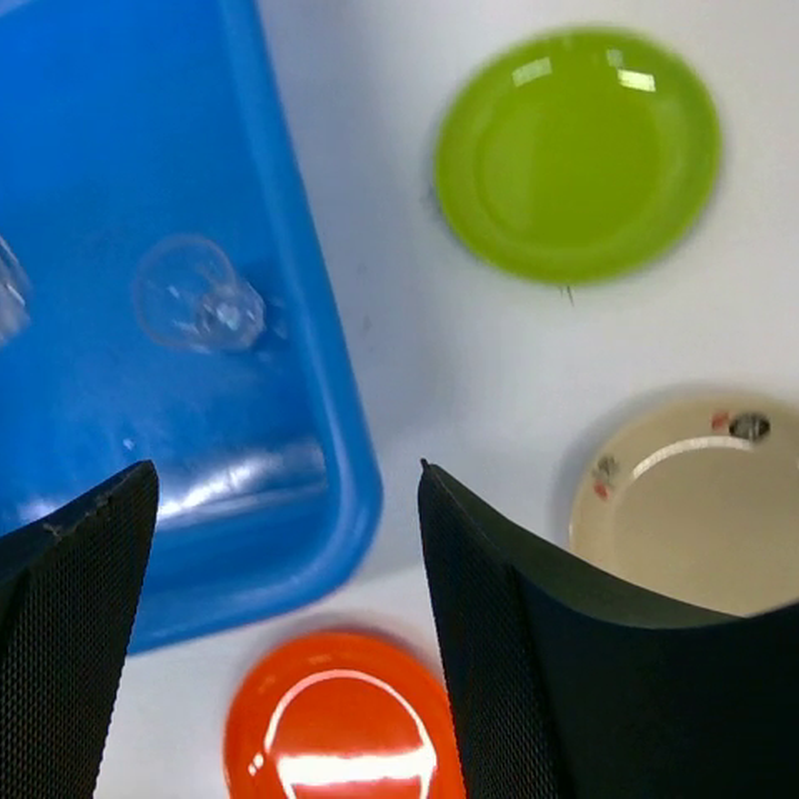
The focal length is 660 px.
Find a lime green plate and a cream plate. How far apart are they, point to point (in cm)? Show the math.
Lime green plate: at (580, 150), depth ≈ 37.3 cm
Cream plate: at (713, 508), depth ≈ 34.0 cm
Gap in the image plane ≈ 20.8 cm
Depth gap = 37.3 - 34.0 = 3.3 cm
Straight-line distance = √(gap in the image plane² + depth gap²) = √(20.8² + 3.3²) = 21.1 cm
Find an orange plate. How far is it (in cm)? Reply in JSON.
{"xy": [338, 724], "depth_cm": 38.8}
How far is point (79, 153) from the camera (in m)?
0.482
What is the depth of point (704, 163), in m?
0.350
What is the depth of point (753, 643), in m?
0.041
